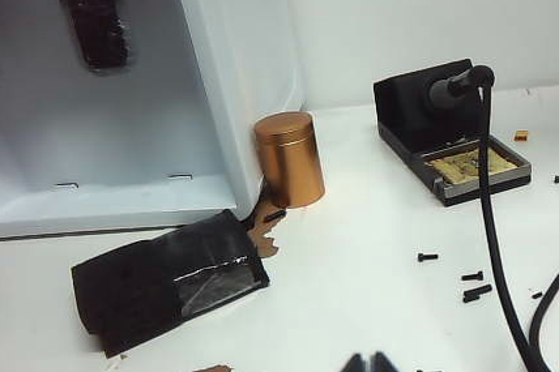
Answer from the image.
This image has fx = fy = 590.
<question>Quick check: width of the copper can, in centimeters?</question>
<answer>around 4 cm</answer>
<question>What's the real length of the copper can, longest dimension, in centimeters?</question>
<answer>around 7 cm</answer>
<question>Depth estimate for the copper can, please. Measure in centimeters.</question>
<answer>around 45 cm</answer>
